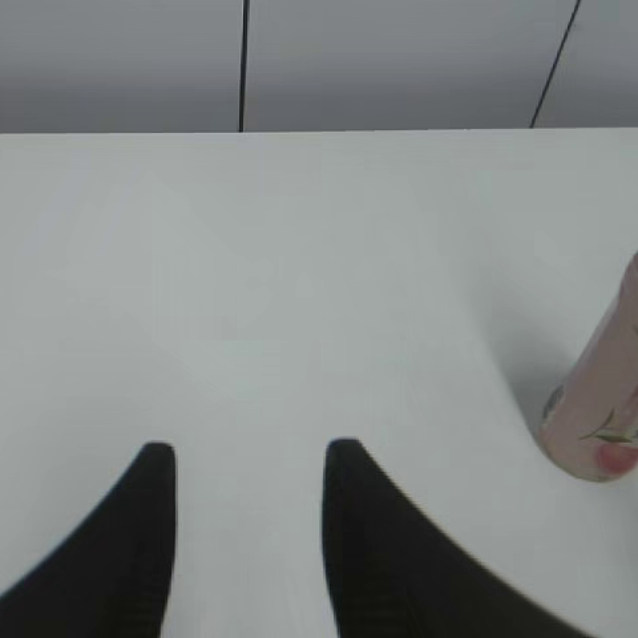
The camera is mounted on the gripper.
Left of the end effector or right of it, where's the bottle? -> Right.
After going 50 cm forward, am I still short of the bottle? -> No.
